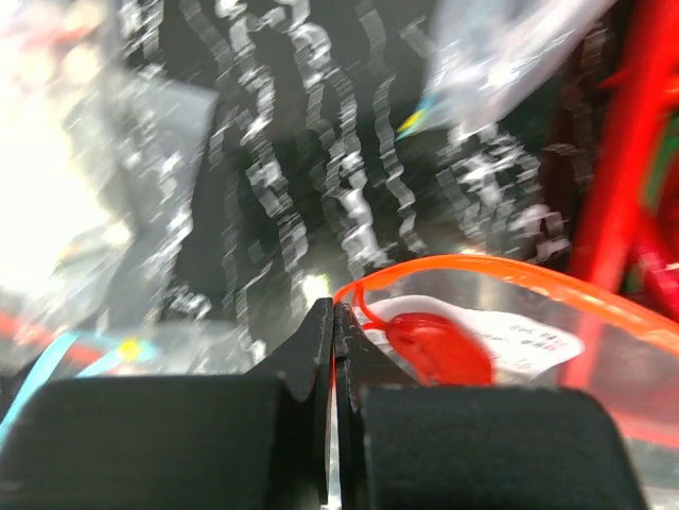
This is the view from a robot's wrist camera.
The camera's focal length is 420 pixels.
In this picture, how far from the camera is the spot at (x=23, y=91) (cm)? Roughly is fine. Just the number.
31
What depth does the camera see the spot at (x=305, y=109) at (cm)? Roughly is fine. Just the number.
33
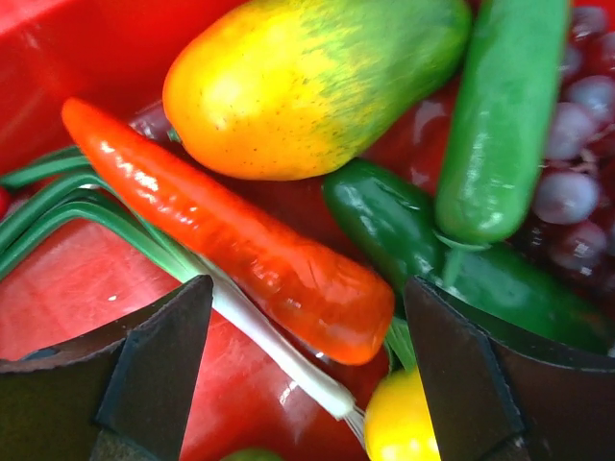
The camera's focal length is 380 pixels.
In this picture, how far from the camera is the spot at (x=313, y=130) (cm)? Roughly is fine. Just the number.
13
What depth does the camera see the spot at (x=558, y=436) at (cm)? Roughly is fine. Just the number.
6
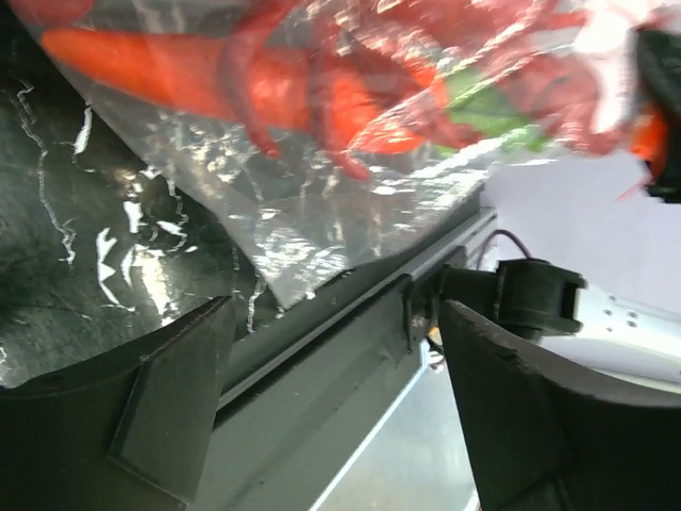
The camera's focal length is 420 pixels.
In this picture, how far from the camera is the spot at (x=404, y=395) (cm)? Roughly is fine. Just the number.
46
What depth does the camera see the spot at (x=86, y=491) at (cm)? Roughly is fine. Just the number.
7
